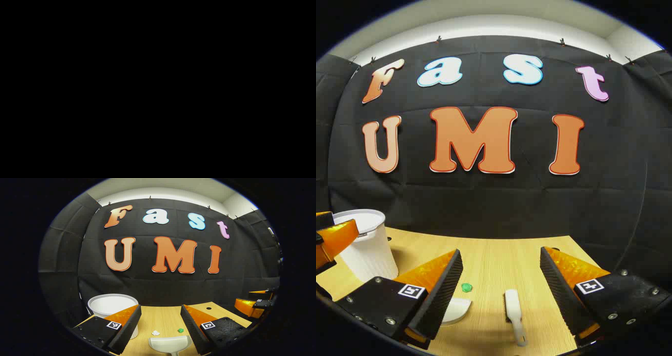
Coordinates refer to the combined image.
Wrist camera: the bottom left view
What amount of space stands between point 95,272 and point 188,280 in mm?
876

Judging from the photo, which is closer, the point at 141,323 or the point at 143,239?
the point at 141,323

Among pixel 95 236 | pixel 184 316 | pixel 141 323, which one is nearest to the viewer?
pixel 184 316

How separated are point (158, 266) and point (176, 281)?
20.5 cm

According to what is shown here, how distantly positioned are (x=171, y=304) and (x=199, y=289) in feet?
0.99

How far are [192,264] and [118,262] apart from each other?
0.63m

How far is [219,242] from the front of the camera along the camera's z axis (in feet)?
2.14

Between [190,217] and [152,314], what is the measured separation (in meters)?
1.06

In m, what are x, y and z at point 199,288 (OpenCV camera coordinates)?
(0.387, 0.222, 0.664)

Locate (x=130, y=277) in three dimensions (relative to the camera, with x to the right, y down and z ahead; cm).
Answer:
(-22.7, 9.8, 65.0)

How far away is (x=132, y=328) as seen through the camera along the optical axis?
7.8 centimetres

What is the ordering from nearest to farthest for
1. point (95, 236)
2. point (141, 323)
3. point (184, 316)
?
point (184, 316), point (141, 323), point (95, 236)

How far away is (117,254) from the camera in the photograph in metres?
0.64

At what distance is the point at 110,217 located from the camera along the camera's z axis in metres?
0.62

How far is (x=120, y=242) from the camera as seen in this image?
2.080ft

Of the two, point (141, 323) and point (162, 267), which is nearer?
point (141, 323)

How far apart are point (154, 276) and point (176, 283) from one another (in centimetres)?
19.1

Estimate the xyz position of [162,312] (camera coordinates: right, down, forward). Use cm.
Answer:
(3.6, 42.8, 59.5)

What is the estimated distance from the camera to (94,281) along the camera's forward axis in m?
0.63

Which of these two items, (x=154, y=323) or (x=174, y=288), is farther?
(x=174, y=288)

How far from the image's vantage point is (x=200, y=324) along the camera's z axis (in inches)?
2.59

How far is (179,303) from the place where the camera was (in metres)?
0.67

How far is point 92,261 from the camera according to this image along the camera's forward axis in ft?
2.05
